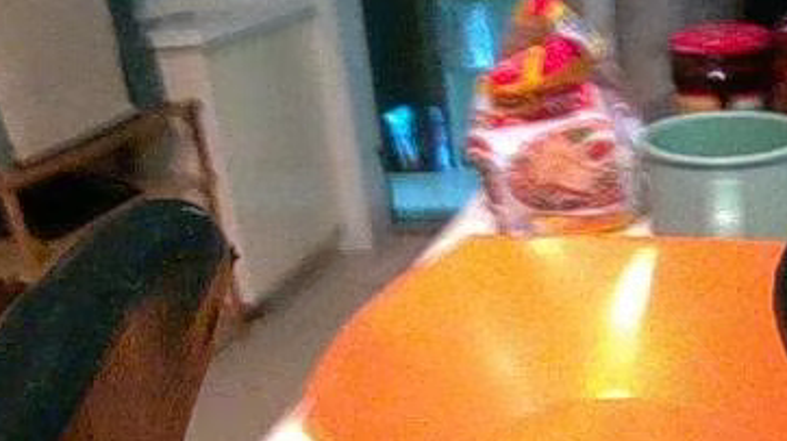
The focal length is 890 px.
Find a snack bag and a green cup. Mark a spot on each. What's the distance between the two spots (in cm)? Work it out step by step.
Snack bag: at (551, 146), depth: about 51.6 cm
Green cup: at (725, 172), depth: about 39.4 cm
Difference in the image plane: about 6.4 cm
Depth difference = 51.6 - 39.4 = 12.2 cm
Straight-line distance = sqrt(difference in the image plane^2 + depth difference^2) = sqrt(6.4^2 + 12.2^2) = 13.8 cm
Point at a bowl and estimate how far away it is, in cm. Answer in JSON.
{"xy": [575, 396], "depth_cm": 33.4}
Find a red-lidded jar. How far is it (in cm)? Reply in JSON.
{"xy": [725, 59], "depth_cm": 52.5}
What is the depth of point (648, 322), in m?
0.34
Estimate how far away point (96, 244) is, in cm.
8.2
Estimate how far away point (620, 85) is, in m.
0.52
